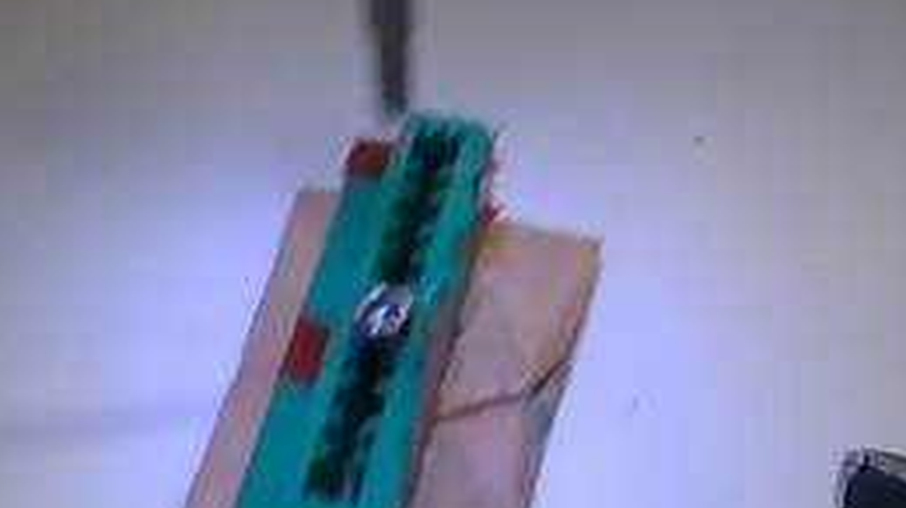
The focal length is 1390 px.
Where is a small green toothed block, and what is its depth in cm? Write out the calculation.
Location: (327, 485)
Edges: (285, 359), (434, 399)
Apparent size = sqrt((434 - 285)^2 + (399 - 359)^2) = 154 px
True size: about 1.2 cm
Distance = focal length * true size / apparent size = 1390 * 1.2 / 154 = 10.8 cm
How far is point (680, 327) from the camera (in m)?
0.12
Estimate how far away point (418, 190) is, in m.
0.12
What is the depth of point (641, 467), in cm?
11.8
